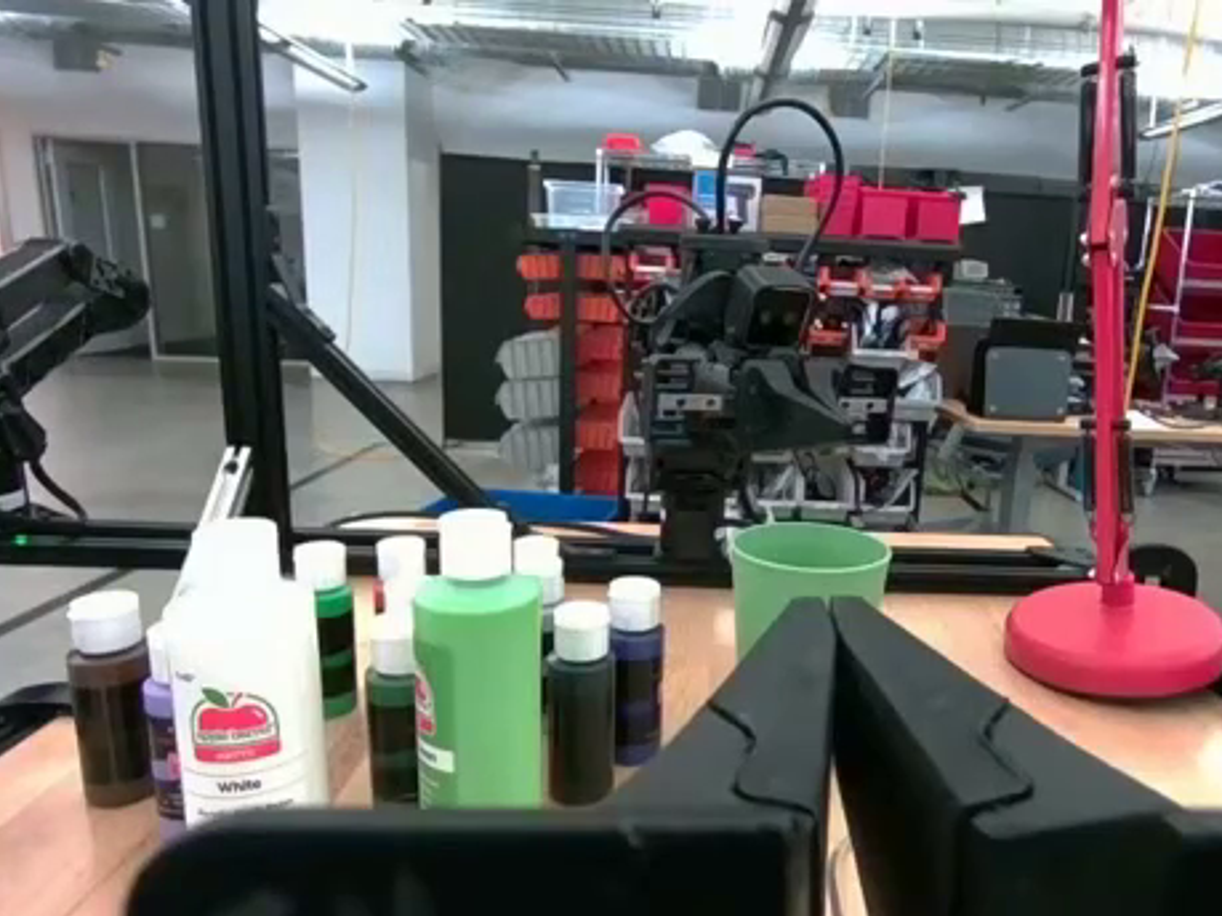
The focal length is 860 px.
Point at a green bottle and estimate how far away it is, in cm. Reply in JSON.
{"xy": [477, 608], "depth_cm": 32.2}
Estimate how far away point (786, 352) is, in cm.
57.7
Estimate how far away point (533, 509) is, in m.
2.522
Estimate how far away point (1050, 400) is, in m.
2.245
